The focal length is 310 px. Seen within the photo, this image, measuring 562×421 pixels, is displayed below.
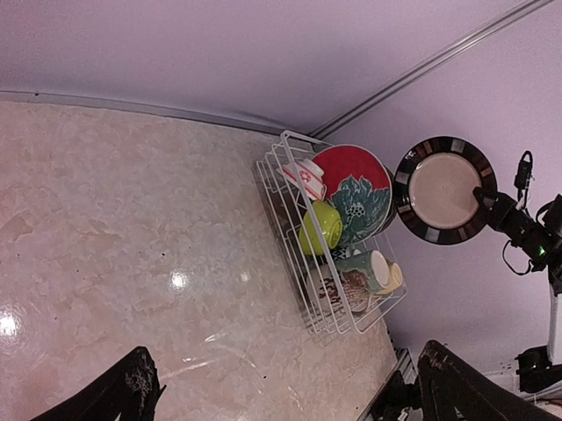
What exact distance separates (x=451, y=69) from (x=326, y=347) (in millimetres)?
788

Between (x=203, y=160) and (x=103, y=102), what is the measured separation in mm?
212

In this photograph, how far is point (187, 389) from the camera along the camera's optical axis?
0.348 metres

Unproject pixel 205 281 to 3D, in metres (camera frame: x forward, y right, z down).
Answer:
(0.451, -0.115, 0.107)

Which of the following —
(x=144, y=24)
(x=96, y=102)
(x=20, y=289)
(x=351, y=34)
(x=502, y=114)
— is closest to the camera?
(x=20, y=289)

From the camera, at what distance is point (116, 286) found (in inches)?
13.52

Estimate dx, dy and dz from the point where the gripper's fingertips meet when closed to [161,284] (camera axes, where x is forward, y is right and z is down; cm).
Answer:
(29.8, -16.5, 4.9)

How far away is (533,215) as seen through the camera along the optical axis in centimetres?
61.6

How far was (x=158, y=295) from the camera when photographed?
38.3 cm

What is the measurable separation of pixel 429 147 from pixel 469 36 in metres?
0.405

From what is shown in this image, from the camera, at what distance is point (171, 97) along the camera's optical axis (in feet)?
1.771

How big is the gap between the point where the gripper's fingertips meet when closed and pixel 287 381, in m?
0.449

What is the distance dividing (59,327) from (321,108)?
2.573 ft

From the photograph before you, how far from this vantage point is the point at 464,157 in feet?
1.836

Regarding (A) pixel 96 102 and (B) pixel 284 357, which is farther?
(B) pixel 284 357

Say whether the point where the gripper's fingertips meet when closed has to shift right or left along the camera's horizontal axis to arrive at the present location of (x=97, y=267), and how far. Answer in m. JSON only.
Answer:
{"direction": "left", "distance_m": 0.229}

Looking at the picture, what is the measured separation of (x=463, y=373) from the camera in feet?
0.221

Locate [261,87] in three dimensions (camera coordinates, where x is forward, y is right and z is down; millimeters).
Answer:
(628, -44, -265)

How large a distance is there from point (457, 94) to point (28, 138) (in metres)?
0.946

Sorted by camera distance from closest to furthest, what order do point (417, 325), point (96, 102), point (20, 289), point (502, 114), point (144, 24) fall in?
point (20, 289)
point (144, 24)
point (96, 102)
point (502, 114)
point (417, 325)

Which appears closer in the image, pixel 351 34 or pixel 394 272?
pixel 351 34

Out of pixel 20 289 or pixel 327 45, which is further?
pixel 327 45

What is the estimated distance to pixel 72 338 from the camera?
27.3cm

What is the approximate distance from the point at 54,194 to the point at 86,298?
13.9 cm

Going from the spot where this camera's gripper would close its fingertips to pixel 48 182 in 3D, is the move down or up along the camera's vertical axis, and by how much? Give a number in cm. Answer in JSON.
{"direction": "up", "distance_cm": 8.7}

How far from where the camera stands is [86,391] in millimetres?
62

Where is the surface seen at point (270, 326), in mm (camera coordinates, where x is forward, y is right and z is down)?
(506, -19, 198)
